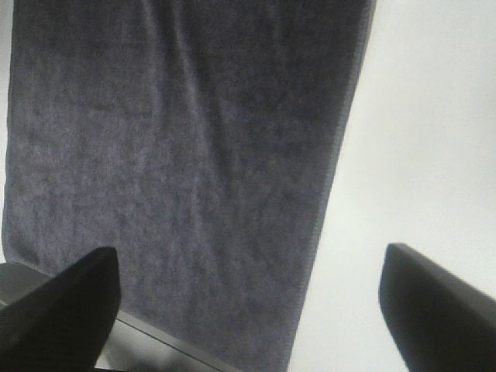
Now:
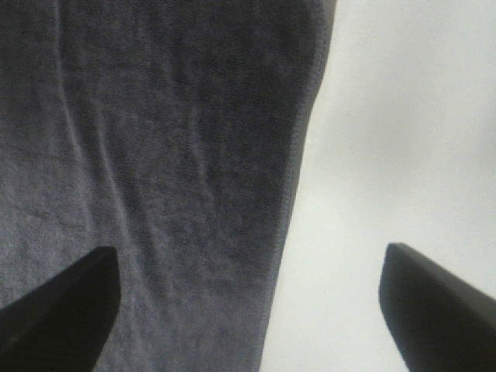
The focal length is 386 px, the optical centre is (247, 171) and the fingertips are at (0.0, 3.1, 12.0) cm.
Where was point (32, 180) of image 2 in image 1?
[99, 72]
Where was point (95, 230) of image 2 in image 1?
[163, 112]
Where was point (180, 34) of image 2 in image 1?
out of view
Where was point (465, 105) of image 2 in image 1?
out of view
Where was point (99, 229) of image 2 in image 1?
[167, 111]
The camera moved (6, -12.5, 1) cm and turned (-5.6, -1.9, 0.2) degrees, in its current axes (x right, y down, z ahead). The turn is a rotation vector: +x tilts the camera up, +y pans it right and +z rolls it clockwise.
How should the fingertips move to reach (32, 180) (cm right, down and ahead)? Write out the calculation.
In image 1: (99, 72)
Lens distortion: small
Without the rotation = (99, 72) rotated by (5.6, 1.9, -0.2) degrees = (109, 33)
Parallax in y = 33 - 180 = -147 px
Pixels from centre = 33 - 171 = -138 px
Depth = (focal length × move down - pixels from centre × move ahead) / parallax = (386 × (-12.5) - (-138) × 1) / (-147) = (-4825 - (-138)) / (-147) = -4687 / (-147) = 31.9 cm
Right of the camera ≈ -17.6 cm
Down from the camera ≈ 0.7 cm
From the fingertips = (right, down, depth) - fingertips = (-17.6, 0.7, 31.9) - (0.0, 3.1, 12.0) = (-17.6, -2.4, 19.9) cm
Would the fingertips close on that exact spot? no
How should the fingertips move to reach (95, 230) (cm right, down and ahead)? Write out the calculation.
In image 1: (163, 112)
Lens distortion: small
Without the rotation = (163, 112) rotated by (5.6, 1.9, -0.2) degrees = (175, 73)
Parallax in y = 73 - 230 = -157 px
Pixels from centre = 73 - 171 = -98 px
Depth = (focal length × move down - pixels from centre × move ahead) / parallax = (386 × (-12.5) - (-98) × 1) / (-157) = (-4825 - (-98)) / (-157) = -4727 / (-157) = 30.1 cm
Right of the camera = (x - centre x) × depth / focal length = (95 - 247) × 30.1 / 386 = -11.9 cm
Down from the camera = (y - centre y) × depth / focal length = (230 - 171) × 30.1 / 386 = 4.6 cm
From the fingertips = (right, down, depth) - fingertips = (-11.9, 4.6, 30.1) - (0.0, 3.1, 12.0) = (-11.9, 1.5, 18.1) cm
Would the fingertips close on that exact spot? no
